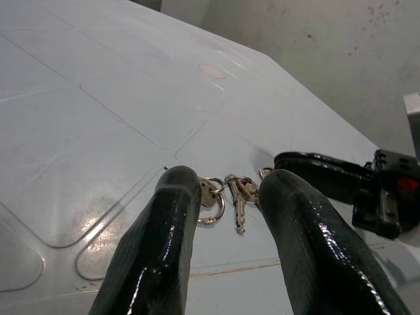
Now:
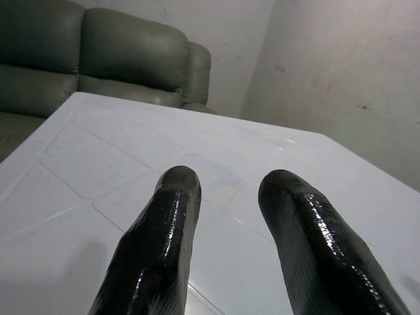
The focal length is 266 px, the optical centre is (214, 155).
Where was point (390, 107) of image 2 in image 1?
[331, 38]
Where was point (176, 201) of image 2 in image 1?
on the gripper
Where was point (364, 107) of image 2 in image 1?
[309, 35]
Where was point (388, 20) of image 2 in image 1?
out of view
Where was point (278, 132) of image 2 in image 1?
[222, 41]
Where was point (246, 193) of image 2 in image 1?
[173, 68]
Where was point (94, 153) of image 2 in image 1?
out of view
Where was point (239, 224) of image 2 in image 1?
[158, 83]
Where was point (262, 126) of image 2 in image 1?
[208, 33]
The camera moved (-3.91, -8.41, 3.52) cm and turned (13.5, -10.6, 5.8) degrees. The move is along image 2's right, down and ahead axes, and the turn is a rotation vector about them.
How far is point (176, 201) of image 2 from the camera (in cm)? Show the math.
In image 1: it moves with the camera, so can't triangulate
Depth ~ 7.1 cm
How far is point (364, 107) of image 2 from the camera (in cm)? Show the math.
In image 1: (309, 35)
Lens distortion: small
Without the rotation = (309, 35) rotated by (-13.5, 10.6, -5.8) degrees = (349, 87)
Shift in y = 87 - 107 = -20 px
Pixels from centre = 87 - 155 = -68 px
Depth = (focal length * move down - pixels from centre * move ahead) / shift = (266 * (-8.41) - (-68) * 3.52) / (-20) = (-2237.06 - (-239.36)) / (-20) = -1997.7 / (-20) = 99.9 cm
